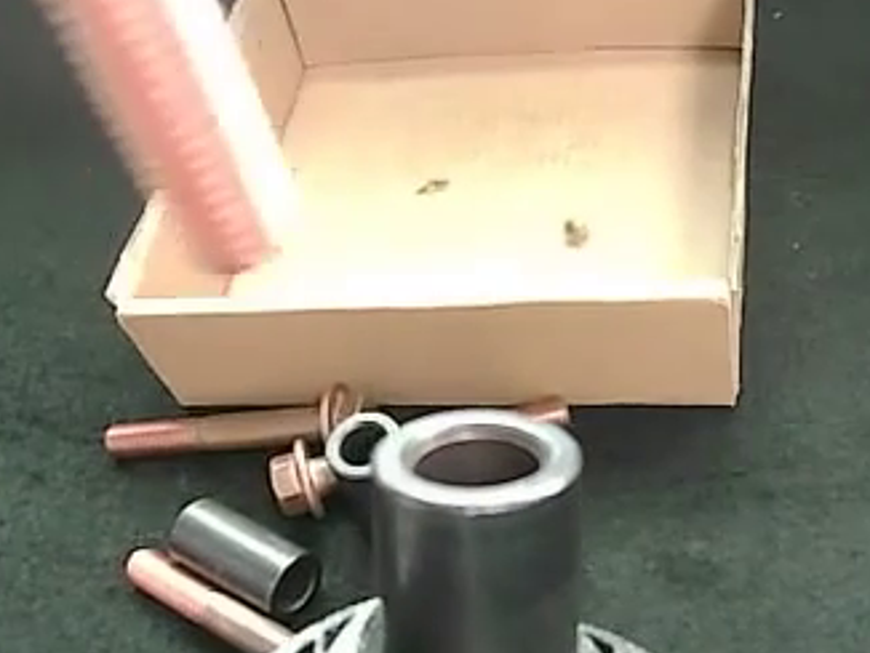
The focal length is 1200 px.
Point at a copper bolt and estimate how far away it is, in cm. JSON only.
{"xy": [260, 427], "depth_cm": 31.1}
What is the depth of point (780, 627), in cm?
26.7
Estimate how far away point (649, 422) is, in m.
0.30
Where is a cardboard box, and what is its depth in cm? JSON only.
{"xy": [508, 107], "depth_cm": 38.5}
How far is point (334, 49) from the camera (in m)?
0.40
